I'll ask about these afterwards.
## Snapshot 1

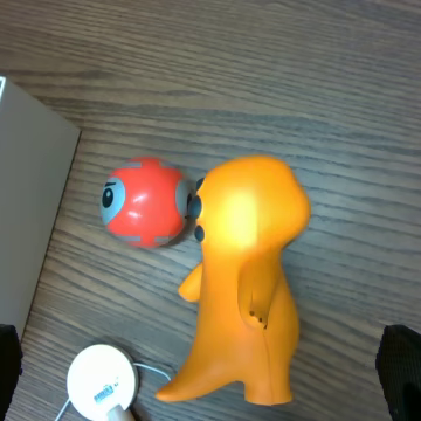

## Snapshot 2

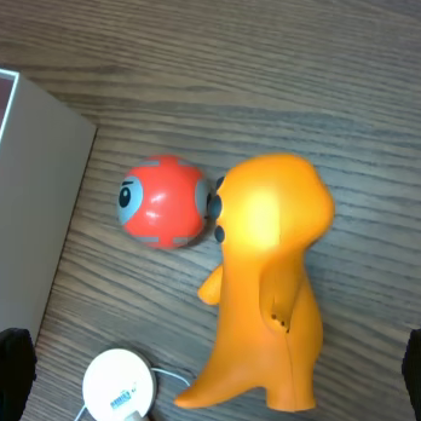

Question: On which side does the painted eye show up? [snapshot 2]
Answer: left

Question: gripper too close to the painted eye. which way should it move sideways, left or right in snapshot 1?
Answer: right

